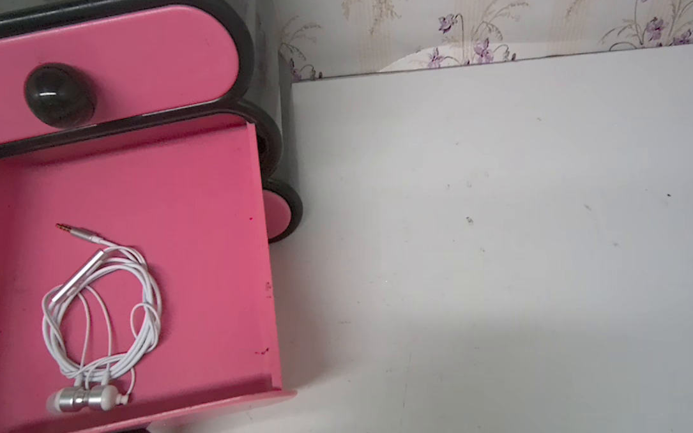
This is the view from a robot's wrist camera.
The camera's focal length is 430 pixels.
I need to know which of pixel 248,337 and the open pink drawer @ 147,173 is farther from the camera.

The open pink drawer @ 147,173.

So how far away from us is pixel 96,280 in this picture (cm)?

27.5 cm.

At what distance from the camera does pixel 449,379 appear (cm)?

26.0 cm.

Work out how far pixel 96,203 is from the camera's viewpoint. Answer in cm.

29.3 cm.

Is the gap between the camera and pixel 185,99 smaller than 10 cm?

No.

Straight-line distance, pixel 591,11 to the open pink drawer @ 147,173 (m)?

0.490 m.

